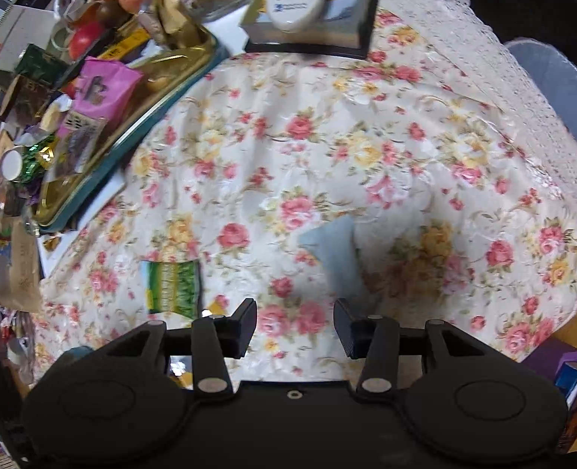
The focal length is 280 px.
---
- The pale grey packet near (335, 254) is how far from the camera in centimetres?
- 18.6 centimeters
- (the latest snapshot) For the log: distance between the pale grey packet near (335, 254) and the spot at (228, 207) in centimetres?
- 9.5 centimeters
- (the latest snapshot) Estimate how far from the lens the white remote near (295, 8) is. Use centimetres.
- 16.2 centimeters
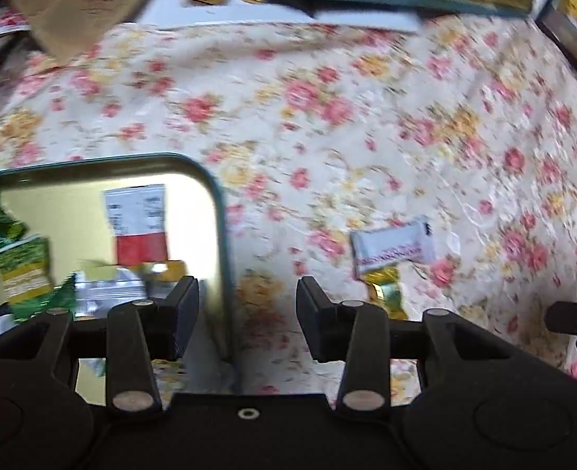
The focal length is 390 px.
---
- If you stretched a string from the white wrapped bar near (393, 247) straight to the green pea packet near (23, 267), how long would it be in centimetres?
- 27.0 centimeters
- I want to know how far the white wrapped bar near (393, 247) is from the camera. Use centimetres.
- 27.4 centimeters
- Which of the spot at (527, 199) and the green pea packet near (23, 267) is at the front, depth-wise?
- The green pea packet near (23, 267)
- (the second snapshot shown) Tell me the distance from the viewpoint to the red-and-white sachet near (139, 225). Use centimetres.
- 25.7 centimeters
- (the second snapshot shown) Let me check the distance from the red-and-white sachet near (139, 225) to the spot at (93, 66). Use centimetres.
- 12.4 centimeters
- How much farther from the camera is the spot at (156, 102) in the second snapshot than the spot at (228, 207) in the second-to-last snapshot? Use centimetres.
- 5.3 centimeters
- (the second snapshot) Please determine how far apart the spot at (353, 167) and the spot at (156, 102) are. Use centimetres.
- 15.9 centimeters
